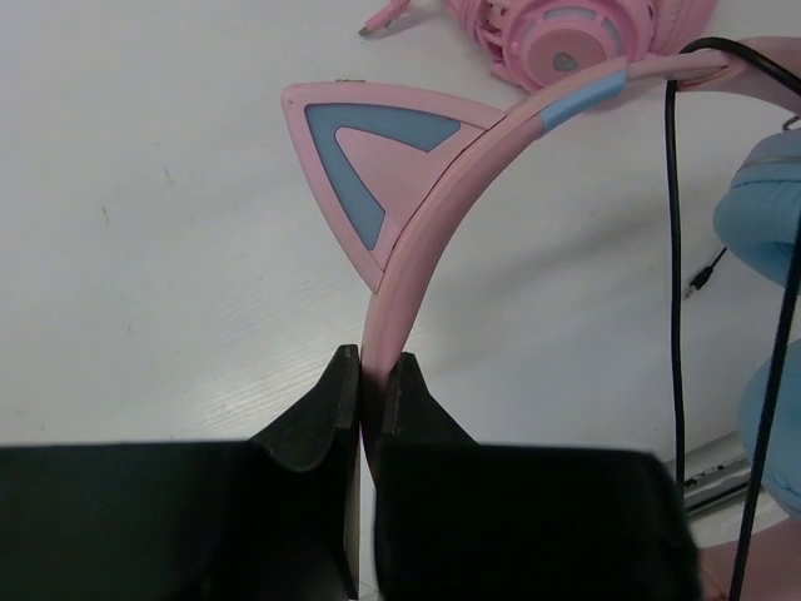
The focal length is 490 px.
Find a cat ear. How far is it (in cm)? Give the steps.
Location: (377, 144)
Edges: (286, 89), (428, 194)
Span in the image = √((428 − 286)² + (194 − 89)²) = 177 px
Real span ≈ 4.1 cm
Distance from the camera = focal length × real span ÷ span in the image = 490 × 4.1 ÷ 177 = 11.4 cm
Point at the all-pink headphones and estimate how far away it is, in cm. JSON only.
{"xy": [538, 40], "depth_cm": 33.1}
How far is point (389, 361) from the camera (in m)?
0.12
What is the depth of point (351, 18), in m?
0.42
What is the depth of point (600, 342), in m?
0.38
